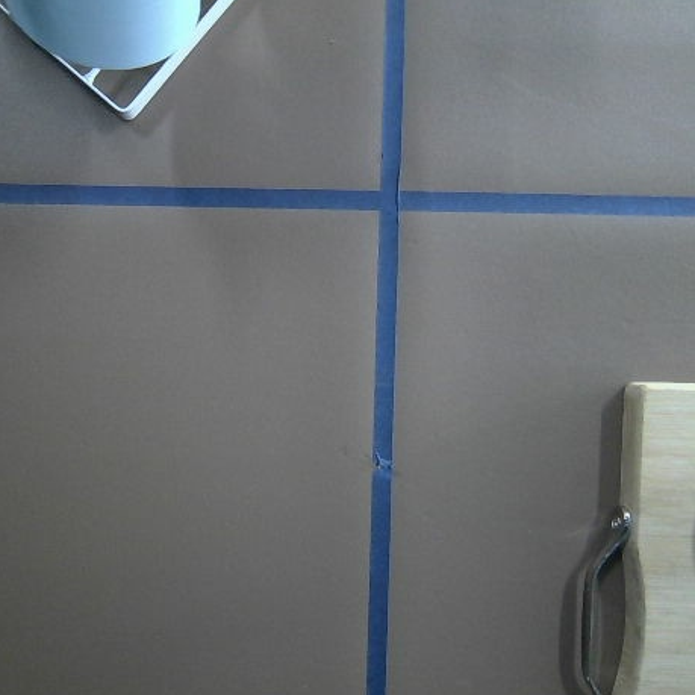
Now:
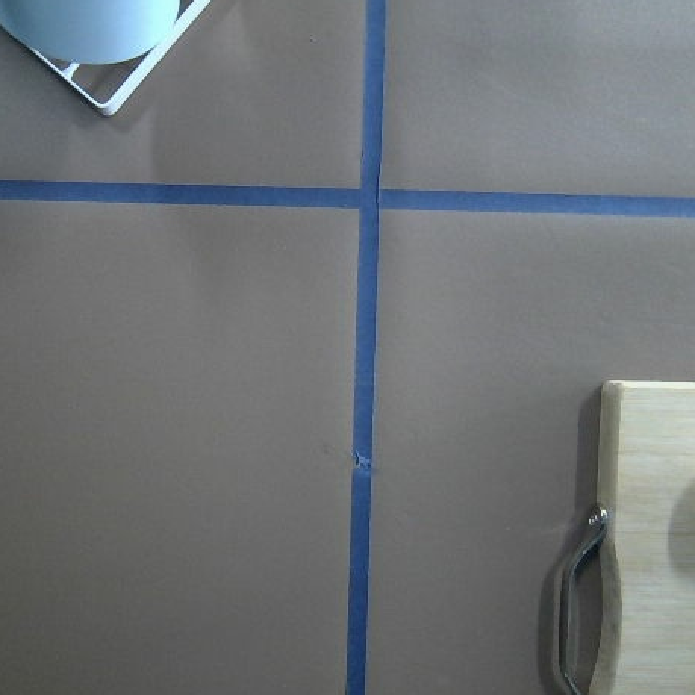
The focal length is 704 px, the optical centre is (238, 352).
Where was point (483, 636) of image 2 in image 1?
[505, 639]
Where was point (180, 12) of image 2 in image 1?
[202, 15]
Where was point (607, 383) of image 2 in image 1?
[630, 385]
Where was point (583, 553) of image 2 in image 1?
[606, 556]
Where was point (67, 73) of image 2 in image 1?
[88, 78]
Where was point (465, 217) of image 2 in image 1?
[486, 218]
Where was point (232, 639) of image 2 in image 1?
[252, 640]
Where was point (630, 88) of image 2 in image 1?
[653, 88]
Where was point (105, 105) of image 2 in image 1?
[126, 109]
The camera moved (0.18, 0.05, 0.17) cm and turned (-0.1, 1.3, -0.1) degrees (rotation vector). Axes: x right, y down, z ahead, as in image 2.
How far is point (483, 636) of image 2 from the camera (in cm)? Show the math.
Same point in image 1: (505, 639)
Lens distortion: small
With the camera's turn undone = (505, 639) rotated by (0.1, -1.3, 0.1) degrees = (486, 636)
Parallax in x = 486 − 483 = 3 px, too small to triangulate
Depth by eye ≈ 35.6 cm
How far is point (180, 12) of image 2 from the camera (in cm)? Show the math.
Same point in image 1: (202, 15)
Lens distortion: small
With the camera's turn undone = (202, 15) rotated by (0.1, -1.3, 0.1) degrees = (187, 13)
Parallax in x = 187 − 180 = 7 px, too small to triangulate
Depth by eye ≈ 34.9 cm
